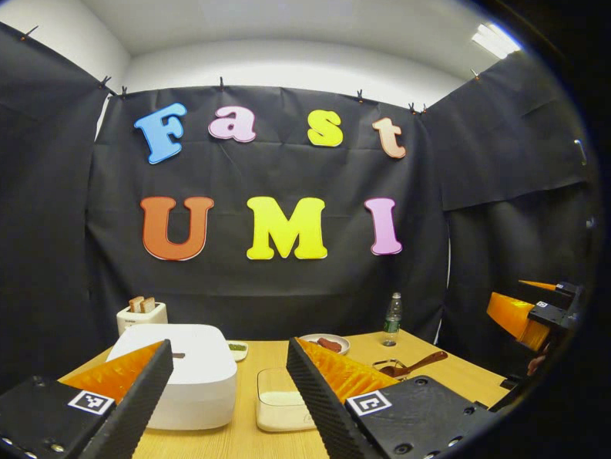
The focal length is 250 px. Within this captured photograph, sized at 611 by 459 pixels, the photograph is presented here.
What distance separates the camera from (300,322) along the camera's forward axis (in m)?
0.96

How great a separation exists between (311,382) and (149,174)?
105.4 centimetres

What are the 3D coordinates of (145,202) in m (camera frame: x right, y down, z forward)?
(-0.635, -0.131, 0.832)

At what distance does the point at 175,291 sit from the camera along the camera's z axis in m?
0.82

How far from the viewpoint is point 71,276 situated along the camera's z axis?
0.60 m

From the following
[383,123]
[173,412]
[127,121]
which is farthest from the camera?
[383,123]

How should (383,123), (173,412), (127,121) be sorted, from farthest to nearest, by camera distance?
(383,123), (127,121), (173,412)

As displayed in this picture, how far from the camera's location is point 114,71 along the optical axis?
85.4cm

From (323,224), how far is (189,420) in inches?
36.05

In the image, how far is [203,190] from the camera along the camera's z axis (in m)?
0.92

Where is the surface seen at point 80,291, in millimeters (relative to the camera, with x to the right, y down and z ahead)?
(-869, 290, 641)

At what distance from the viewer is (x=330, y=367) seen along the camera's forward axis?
107 millimetres

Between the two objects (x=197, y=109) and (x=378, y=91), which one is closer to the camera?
(x=197, y=109)

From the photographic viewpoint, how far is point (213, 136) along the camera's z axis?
96.5cm

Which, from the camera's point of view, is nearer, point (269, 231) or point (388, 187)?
point (269, 231)

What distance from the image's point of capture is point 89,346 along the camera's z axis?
617 millimetres

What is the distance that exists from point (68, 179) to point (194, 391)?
3.207 ft

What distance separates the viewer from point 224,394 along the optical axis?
0.27 meters

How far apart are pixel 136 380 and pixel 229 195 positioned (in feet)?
3.11

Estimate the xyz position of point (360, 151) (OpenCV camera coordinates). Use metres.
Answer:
(0.279, -0.414, 1.114)

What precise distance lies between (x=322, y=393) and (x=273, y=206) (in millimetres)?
944

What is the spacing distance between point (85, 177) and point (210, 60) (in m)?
1.09

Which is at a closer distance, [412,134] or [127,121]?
[127,121]
